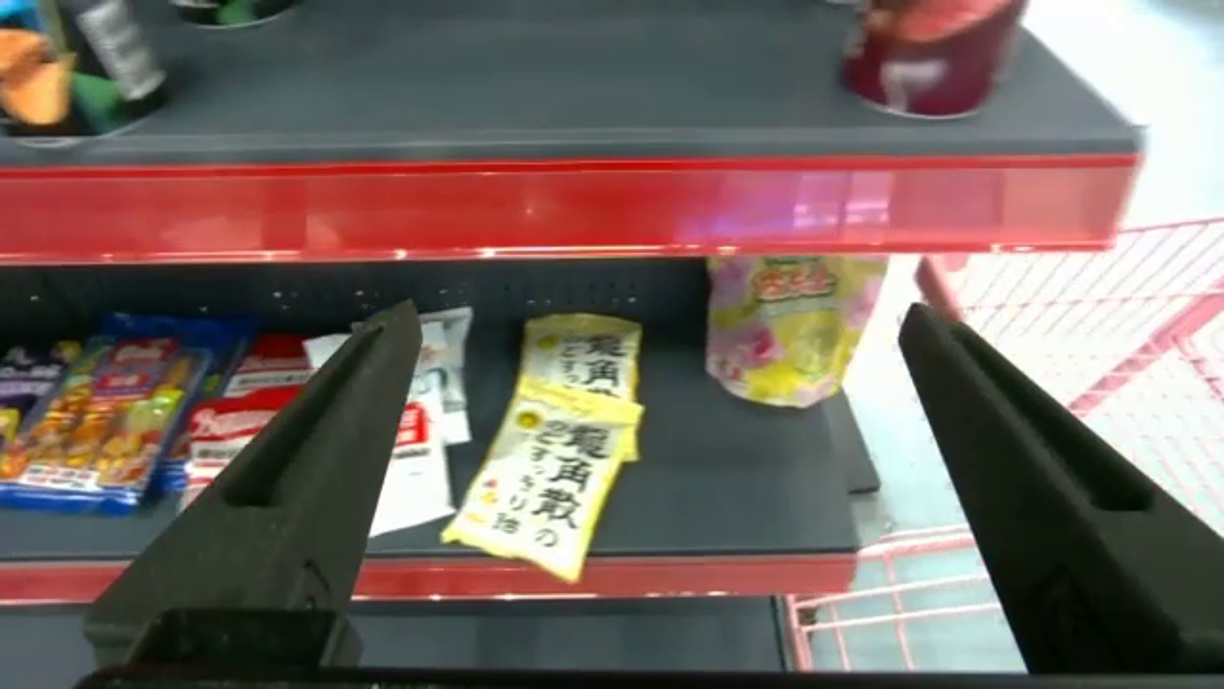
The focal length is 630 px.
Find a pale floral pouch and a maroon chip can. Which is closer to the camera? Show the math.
Pale floral pouch: at (790, 328), depth: about 61.6 cm
Maroon chip can: at (926, 50), depth: about 24.4 cm
Depths: 24.4 < 61.6
Closer: maroon chip can
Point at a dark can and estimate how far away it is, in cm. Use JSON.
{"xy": [77, 67], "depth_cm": 24.3}
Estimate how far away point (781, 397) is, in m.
0.649
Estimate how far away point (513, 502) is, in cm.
57.3
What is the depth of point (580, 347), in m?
0.698
